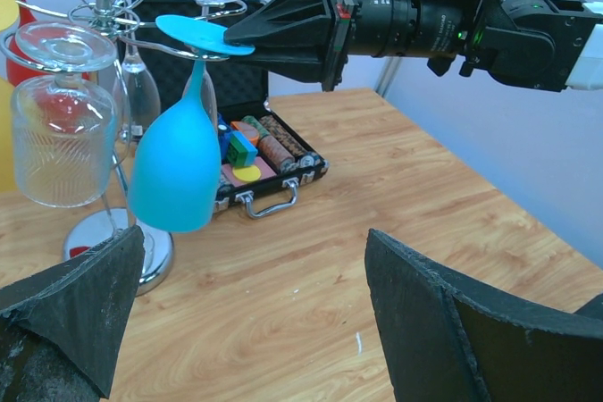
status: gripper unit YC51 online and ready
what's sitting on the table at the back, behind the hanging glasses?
an open black case

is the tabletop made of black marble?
no, it's light wood-look

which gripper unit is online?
the gripper unit that's online is YC51.

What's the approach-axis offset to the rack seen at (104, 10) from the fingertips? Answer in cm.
Only counting the approach direction, the rack seen at (104, 10) is forward of the fingertip plane by 23.0 cm.

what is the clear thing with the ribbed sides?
an upside-down glass

